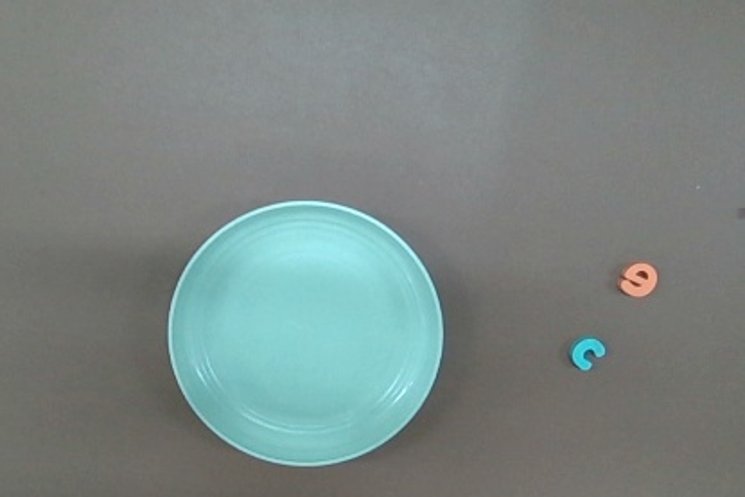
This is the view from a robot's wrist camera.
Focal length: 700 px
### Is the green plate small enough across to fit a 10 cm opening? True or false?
false

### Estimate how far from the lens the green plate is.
51.9 cm

